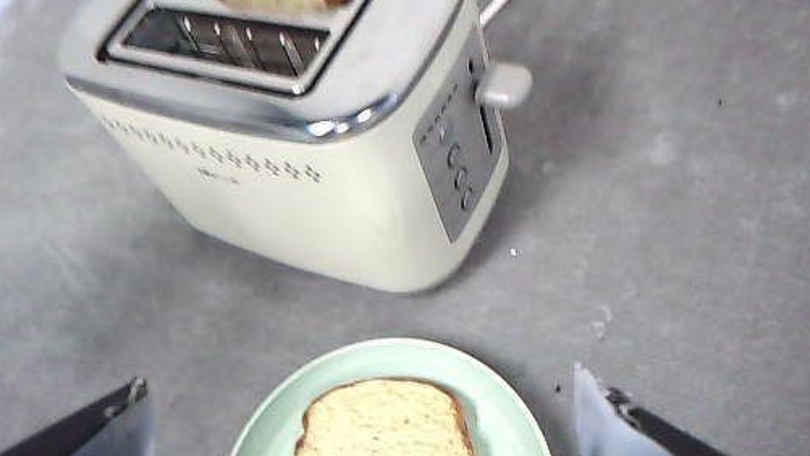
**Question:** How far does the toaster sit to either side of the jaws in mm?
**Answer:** left 18 millimeters

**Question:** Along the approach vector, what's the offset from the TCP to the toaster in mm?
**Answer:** about 246 millimeters

